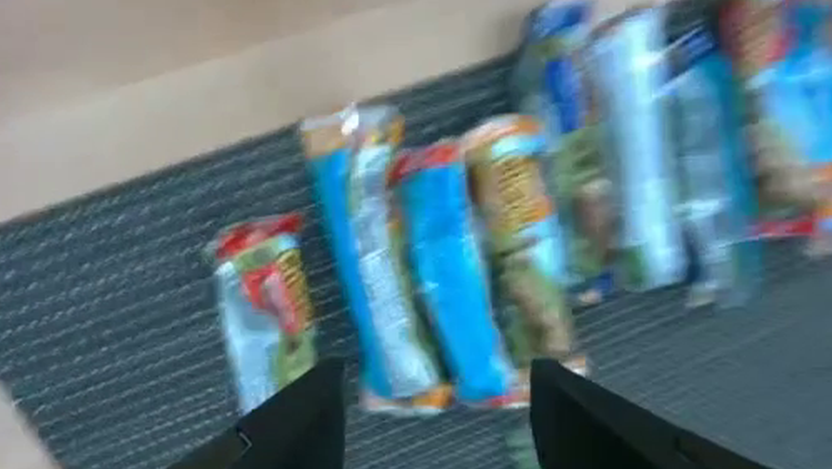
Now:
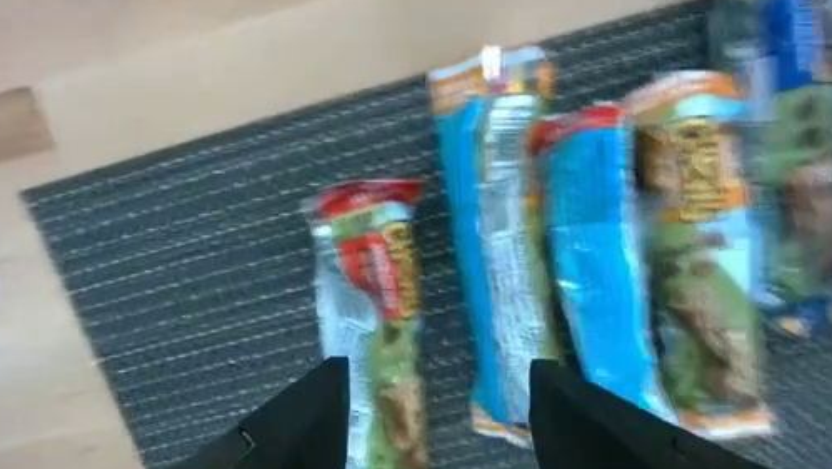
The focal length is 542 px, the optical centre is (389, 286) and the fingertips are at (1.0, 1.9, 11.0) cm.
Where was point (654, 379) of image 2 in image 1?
[500, 348]
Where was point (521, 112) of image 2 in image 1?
[379, 158]
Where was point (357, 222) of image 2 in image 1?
[256, 257]
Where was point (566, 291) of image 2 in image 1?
[426, 292]
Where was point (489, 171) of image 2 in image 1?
[359, 205]
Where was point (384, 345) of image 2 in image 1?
[288, 351]
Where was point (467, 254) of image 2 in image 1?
[346, 269]
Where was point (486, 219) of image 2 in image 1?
[360, 244]
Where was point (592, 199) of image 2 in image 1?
[440, 219]
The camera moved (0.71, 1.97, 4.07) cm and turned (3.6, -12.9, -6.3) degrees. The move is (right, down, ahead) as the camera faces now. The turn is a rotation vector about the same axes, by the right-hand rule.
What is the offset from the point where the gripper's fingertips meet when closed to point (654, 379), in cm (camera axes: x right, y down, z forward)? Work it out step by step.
Match in image 1: (500, 348)
Lens distortion: small
With the camera's turn undone = (500, 348) rotated by (-3.6, 12.9, 6.3) degrees = (627, 409)
Parallax in y = 409 - 379 = 30 px
Pixels from centre = 409 - 286 = 123 px
Depth = (focal length * move down - pixels from centre * move ahead) / parallax = (542 * 1.97 - 123 * 4.07) / 30 = (1067.74 - 500.61) / 30 = 567.13 / 30 = 18.9 cm
Right of the camera = (x - centre x) * depth / focal length = (654 - 389) * 18.9 / 542 = 9.2 cm
Down from the camera = (y - centre y) * depth / focal length = (379 - 286) * 18.9 / 542 = 3.2 cm
Offset = (right, down, depth) - fingertips = (9.2, 3.2, 18.9) - (1.0, 1.9, 11.0) = (8.2, 1.3, 7.9) cm
Would the fingertips close on that exact spot? no
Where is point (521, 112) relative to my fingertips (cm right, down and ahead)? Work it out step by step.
Match in image 1: (379, 158)
Lens distortion: small
With the camera's turn undone = (379, 158) rotated by (-3.6, 12.9, 6.3) degrees = (514, 197)
Parallax in y = 197 - 112 = 85 px
Pixels from centre = 197 - 286 = -89 px
Depth = (focal length * move down - pixels from centre * move ahead) / parallax = (542 * 1.97 - (-89) * 4.07) / 85 = (1067.74 - (-362.23)) / 85 = 1429.97 / 85 = 16.8 cm
Right of the camera = (x - centre x) * depth / focal length = (521 - 389) * 16.8 / 542 = 4.1 cm
Down from the camera = (y - centre y) * depth / focal length = (112 - 286) * 16.8 / 542 = -5.4 cm
Offset = (right, down, depth) - fingertips = (4.1, -5.4, 16.8) - (1.0, 1.9, 11.0) = (3.1, -7.3, 5.8) cm
Would the fingertips close on that exact spot? no
